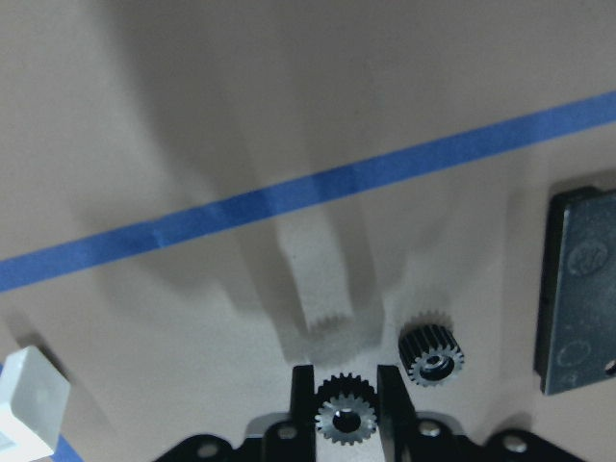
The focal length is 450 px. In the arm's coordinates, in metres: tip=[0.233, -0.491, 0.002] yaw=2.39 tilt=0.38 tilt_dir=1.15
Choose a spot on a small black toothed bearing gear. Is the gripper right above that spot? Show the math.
Small black toothed bearing gear: pixel (430, 353)
Where the gripper would land: (345, 392)
Gap right in the image ≈ 0.031 m
Gap up in the image ≈ 0.014 m
Image right, in the arm's axes = (cos(yaw), sin(yaw)) = (cos(2.39), sin(2.39)) = (-0.731, 0.683)
Image up, in the arm's axes = (-sin(yaw), cos(yaw)) = (-0.683, -0.731)
Move = gap right × image right + gap up × image up = 0.031 × (-0.731, 0.683) + 0.014 × (-0.683, -0.731) = (-0.032, 0.011) m
Goal = tip + move = (0.233, -0.491) + (-0.032, 0.011) = (0.201, -0.480) m
Length of the move = √((-0.032)² + 0.011²) = 0.034 m
Lined up (within 0.02 m)? 0.034 ≥ 0.02, so no
